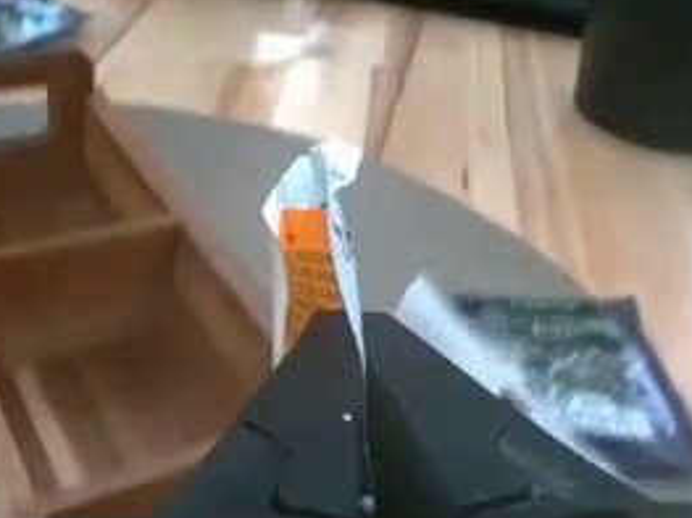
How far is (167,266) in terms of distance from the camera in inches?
9.35

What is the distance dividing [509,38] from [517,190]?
0.621 ft

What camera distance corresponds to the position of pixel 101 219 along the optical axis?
0.28 m

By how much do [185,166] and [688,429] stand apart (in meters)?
0.20

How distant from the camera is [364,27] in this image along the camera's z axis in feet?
1.66

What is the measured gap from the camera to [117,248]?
8.88 inches

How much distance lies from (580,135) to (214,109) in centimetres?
18.4

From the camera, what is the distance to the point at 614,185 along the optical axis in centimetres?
39.9

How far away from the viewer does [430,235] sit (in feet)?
1.11

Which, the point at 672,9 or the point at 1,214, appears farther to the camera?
the point at 672,9

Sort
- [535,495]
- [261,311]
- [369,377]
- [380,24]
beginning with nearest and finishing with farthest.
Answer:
[535,495]
[369,377]
[261,311]
[380,24]

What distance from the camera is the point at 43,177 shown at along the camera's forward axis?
0.28 meters

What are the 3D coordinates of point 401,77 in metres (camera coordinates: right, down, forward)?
(0.029, -0.098, 0.458)

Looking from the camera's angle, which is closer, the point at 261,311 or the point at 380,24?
the point at 261,311

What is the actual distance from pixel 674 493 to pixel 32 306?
0.18 meters

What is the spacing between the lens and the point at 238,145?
367 mm

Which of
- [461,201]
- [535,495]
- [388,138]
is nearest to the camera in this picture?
[535,495]

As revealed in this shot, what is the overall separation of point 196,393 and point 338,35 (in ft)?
1.00

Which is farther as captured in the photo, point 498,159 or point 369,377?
point 498,159

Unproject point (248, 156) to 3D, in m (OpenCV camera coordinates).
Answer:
(-0.042, -0.044, 0.362)

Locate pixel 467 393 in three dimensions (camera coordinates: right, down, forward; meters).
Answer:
(0.011, 0.013, 0.083)

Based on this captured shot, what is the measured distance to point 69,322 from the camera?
0.754ft

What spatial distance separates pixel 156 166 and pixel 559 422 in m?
0.14
